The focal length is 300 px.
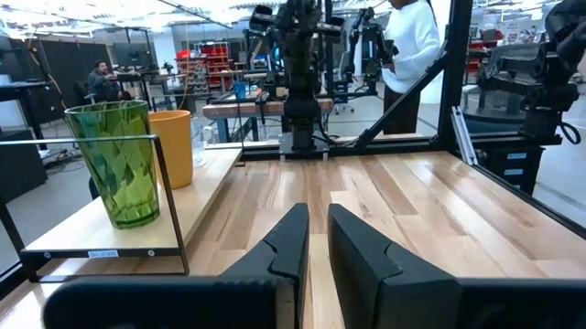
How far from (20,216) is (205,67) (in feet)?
10.516

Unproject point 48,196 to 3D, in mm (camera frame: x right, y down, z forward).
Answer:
(-2294, 277, 2720)

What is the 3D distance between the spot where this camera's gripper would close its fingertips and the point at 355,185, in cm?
50.1

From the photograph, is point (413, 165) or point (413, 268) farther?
point (413, 165)

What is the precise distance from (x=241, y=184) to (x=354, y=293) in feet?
1.898

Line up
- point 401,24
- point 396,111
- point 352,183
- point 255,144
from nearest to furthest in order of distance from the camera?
point 352,183
point 396,111
point 255,144
point 401,24

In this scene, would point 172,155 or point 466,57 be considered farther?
point 466,57

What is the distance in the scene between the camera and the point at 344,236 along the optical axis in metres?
0.079

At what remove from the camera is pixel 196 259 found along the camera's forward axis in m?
0.400

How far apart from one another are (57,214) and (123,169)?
8.790 feet

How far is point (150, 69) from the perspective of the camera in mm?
4563

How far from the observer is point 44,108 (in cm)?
362.3

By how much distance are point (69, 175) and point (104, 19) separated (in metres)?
2.432

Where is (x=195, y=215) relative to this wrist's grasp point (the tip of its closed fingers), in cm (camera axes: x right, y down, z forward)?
(-15.1, 4.9, 31.0)

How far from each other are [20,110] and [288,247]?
4833 millimetres

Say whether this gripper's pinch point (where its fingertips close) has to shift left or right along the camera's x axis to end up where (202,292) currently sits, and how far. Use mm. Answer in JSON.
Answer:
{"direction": "left", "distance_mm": 21}

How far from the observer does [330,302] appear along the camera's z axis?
317 millimetres

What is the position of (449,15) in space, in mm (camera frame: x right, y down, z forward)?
(348, -342, 663)

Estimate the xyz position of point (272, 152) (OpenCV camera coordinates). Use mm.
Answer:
(-60, -40, 783)

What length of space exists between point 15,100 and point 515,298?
4.858 metres

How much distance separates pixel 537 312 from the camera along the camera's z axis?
3.6 cm

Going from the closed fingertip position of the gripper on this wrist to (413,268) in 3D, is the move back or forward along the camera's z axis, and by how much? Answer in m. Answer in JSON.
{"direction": "back", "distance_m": 0.048}

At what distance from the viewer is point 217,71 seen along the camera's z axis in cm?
484.1

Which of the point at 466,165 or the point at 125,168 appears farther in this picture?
the point at 466,165

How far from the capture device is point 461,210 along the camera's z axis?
477 millimetres

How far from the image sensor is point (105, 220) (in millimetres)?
417

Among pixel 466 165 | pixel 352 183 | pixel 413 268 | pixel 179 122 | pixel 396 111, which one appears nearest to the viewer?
pixel 413 268
